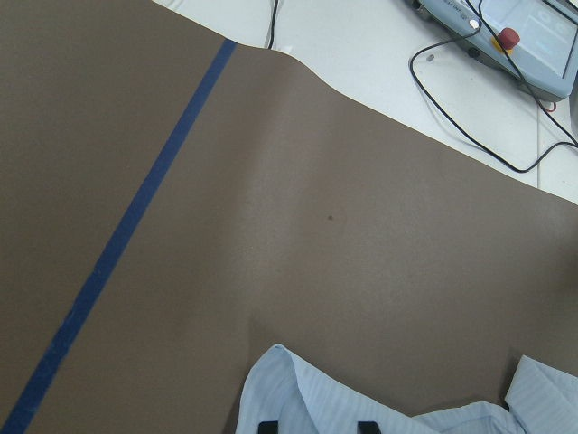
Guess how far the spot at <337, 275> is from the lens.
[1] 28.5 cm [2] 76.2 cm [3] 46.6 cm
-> 1
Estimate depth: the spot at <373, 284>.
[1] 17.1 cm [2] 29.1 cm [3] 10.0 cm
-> 2
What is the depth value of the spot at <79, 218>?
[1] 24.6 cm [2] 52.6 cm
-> 1
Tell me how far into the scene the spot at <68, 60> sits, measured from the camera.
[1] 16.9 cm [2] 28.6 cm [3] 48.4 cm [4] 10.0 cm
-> 2
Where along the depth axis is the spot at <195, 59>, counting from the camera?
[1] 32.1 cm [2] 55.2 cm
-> 1
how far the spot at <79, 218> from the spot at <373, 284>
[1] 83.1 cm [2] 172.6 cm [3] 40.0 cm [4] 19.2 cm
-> 4
